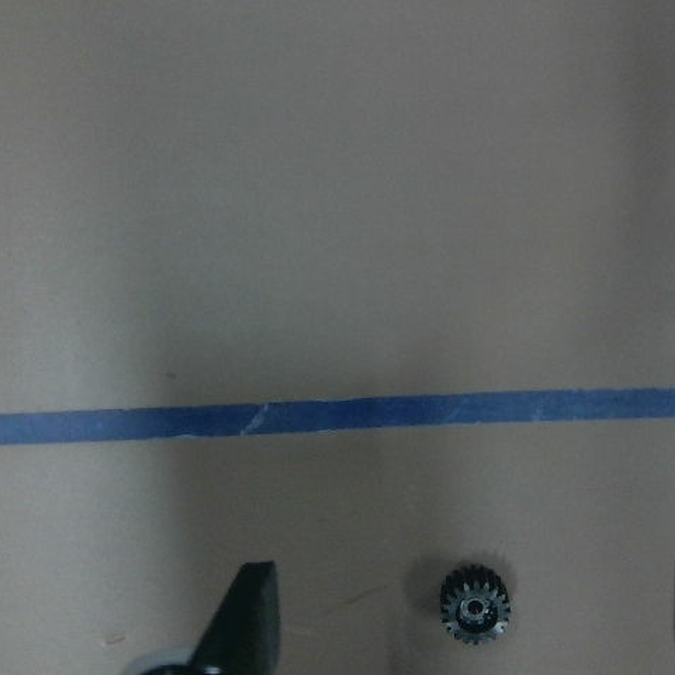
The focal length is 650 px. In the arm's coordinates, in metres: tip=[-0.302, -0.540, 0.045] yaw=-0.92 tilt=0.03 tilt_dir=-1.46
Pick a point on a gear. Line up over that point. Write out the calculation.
Gear: pixel (476, 605)
Spot straight below the gripper: (458, 501)
Gap right in the image ≈ 0.005 m
Gap up in the image ≈ -0.034 m
Image right, in the arm's axes = (cos(yaw), sin(yaw)) = (cos(-0.92), sin(-0.92)) = (0.606, -0.796)
Image up, in the arm's axes = (-sin(yaw), cos(yaw)) = (0.796, 0.606)
Move = gap right × image right + gap up × image up = 0.005 × (0.606, -0.796) + (-0.034) × (0.796, 0.606) = (-0.024, -0.025) m
Target = tip + move = (-0.302, -0.540) + (-0.024, -0.025) = (-0.326, -0.565) m
Length of the move = √((-0.024)² + (-0.025)²) = 0.035 m
Lined up before moving (within 0.02 m)? 0.035 ≥ 0.02, so no
